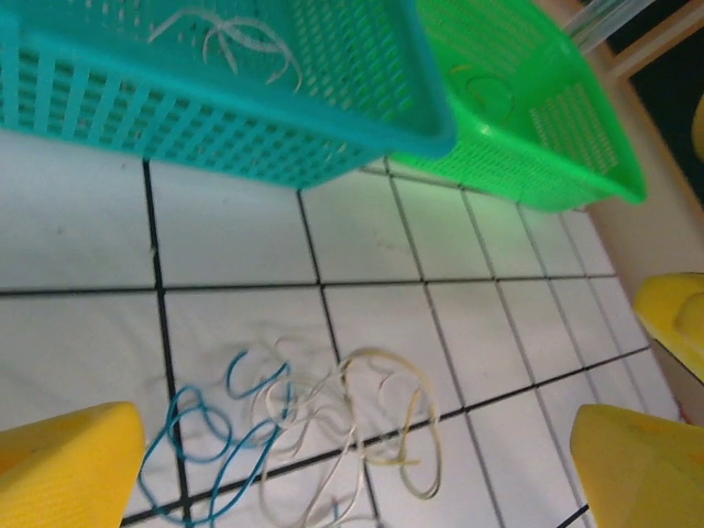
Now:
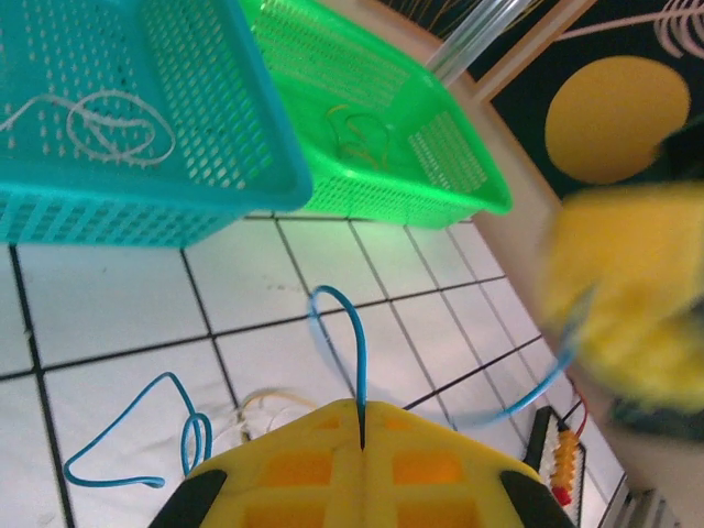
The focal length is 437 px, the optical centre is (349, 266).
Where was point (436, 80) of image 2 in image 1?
[573, 46]
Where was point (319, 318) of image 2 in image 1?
[425, 286]
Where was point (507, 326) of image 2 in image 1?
[614, 329]
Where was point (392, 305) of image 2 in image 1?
[498, 285]
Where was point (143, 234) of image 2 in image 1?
[269, 167]
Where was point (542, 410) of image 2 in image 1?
hidden
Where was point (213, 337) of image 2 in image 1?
[322, 286]
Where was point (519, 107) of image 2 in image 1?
[665, 86]
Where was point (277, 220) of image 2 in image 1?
[392, 177]
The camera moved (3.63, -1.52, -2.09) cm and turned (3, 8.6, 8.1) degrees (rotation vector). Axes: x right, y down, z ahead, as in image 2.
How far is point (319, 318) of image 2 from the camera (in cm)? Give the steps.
Match in image 1: (425, 286)
Lens distortion: small
With the camera's turn undone = (425, 286) rotated by (-3, -8.6, -8.1) degrees = (363, 302)
Disparity in x = 363 - 319 = 44 px
Pixels from centre = 363 - 349 = 14 px
Depth = (focal length × move right - pixels from centre × move ahead) / disparity = (437 × 3.63 - 14 × (-2.09)) / 44 = (1586.31 - (-29.26)) / 44 = 1615.57 / 44 = 36.7 cm
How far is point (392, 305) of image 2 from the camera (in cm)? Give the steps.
Match in image 1: (498, 285)
Lens distortion: small
With the camera's turn undone = (498, 285) rotated by (-3, -8.6, -8.1) degrees = (431, 291)
Disparity in x = 431 - 392 = 39 px
Pixels from centre = 431 - 349 = 82 px
Depth = (focal length × move right - pixels from centre × move ahead) / disparity = (437 × 3.63 - 82 × (-2.09)) / 39 = (1586.31 - (-171.38)) / 39 = 1757.69 / 39 = 45.1 cm
